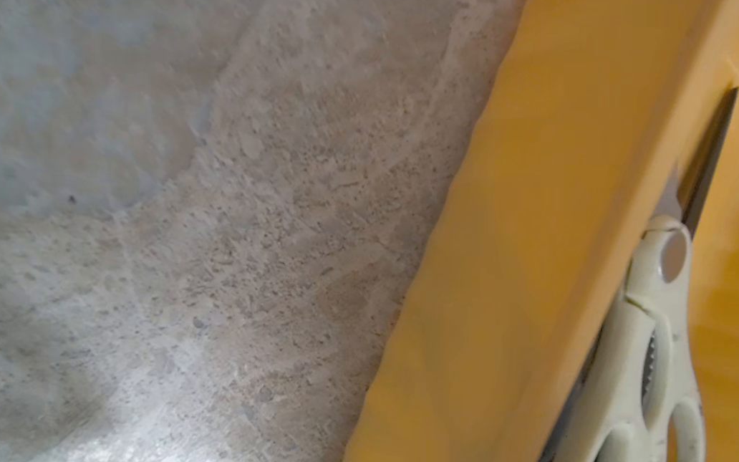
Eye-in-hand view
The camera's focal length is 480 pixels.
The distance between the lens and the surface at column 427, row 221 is 14 centimetres.
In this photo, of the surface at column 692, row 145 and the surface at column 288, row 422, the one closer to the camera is the surface at column 288, row 422.
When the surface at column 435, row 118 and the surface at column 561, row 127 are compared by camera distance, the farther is the surface at column 435, row 118.
